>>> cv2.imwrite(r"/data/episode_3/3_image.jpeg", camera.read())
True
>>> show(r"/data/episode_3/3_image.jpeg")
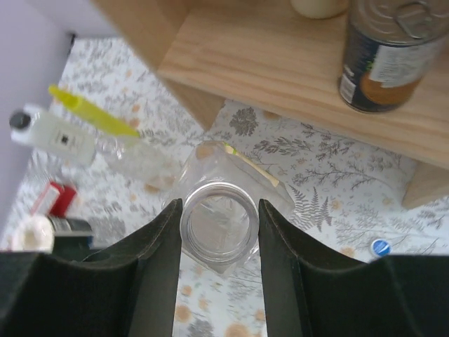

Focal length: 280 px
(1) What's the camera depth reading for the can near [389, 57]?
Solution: About 19.4 cm.
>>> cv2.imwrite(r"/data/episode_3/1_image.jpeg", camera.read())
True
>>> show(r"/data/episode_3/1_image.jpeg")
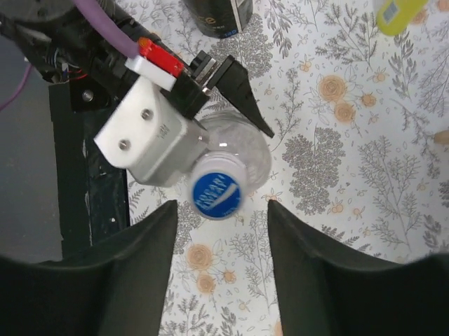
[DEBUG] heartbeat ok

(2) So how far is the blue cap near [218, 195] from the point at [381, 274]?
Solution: About 10.3 cm, straight-line.
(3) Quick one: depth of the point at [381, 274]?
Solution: It's about 4.3 cm away.
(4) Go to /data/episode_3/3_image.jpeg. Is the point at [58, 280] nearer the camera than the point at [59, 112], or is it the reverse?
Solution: The point at [58, 280] is nearer.
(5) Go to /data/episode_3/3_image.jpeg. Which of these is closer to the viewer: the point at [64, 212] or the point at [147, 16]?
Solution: The point at [147, 16] is nearer.
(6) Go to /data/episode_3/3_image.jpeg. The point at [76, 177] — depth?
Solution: Somewhere near 64.3 cm.
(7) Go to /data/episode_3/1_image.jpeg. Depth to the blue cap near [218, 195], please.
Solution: It's about 14.2 cm away.
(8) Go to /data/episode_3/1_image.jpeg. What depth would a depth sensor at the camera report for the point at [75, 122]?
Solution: Somewhere near 46.6 cm.
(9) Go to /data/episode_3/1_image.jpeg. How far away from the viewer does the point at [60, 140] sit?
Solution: It's 46.9 cm away.
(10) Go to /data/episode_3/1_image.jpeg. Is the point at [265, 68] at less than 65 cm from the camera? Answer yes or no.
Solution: yes
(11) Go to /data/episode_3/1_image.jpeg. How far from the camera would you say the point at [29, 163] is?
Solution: I'd say 47.6 cm.
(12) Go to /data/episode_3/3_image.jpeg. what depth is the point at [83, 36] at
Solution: The depth is 77.6 cm.
